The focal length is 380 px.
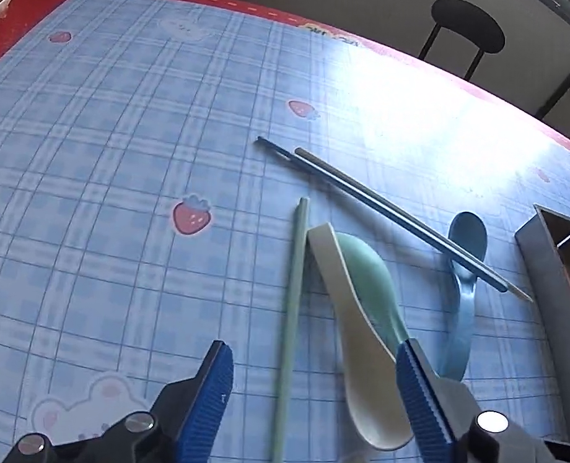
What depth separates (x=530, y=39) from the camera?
1064 millimetres

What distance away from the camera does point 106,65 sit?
30.2 centimetres

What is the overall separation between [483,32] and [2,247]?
1.21 meters

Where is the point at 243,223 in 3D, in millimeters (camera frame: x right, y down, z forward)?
(-27, -6, 247)

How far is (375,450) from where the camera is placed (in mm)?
183

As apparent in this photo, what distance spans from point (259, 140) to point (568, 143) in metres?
0.64

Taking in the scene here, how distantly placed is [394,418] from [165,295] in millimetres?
143

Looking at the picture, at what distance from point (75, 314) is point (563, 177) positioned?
625 millimetres

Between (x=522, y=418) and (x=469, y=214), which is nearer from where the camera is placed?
(x=522, y=418)

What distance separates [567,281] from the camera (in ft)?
0.84

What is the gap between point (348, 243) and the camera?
24.3cm

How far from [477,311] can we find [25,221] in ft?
1.07

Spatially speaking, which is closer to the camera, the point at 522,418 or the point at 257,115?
the point at 522,418

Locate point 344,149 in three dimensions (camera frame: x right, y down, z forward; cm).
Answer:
(5.1, -7.1, 32.3)

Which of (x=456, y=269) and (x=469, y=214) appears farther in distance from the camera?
(x=469, y=214)

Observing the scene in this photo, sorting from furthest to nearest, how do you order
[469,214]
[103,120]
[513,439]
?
[469,214], [103,120], [513,439]

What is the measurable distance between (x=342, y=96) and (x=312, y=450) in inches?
12.80

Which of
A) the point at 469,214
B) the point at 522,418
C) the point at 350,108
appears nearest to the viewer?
the point at 522,418

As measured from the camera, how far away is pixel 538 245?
0.980 feet

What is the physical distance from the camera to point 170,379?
178 mm

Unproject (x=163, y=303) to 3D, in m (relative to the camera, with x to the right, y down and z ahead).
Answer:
(-0.068, 0.039, 0.200)

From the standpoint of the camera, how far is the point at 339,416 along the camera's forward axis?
19.1 cm

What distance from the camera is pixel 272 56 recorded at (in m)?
0.38
